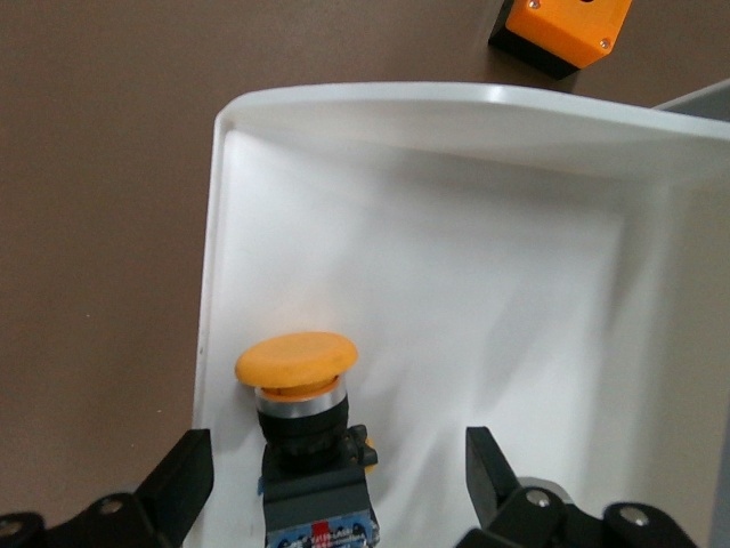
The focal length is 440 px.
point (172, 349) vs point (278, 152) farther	point (172, 349)
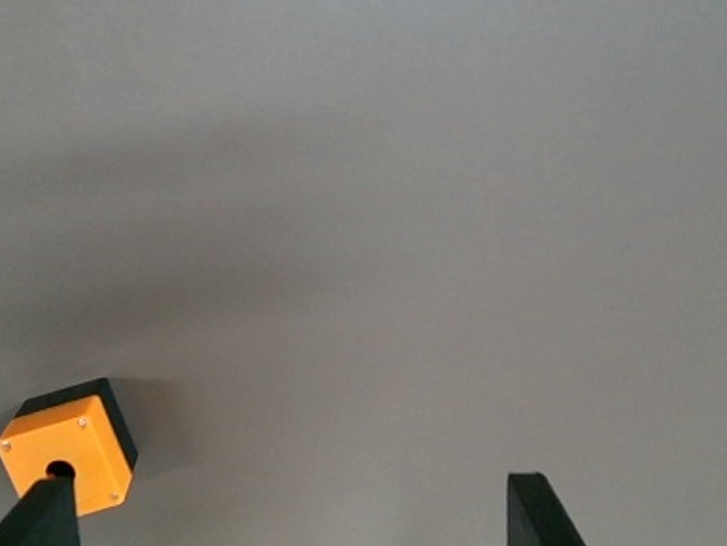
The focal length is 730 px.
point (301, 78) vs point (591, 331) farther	point (591, 331)
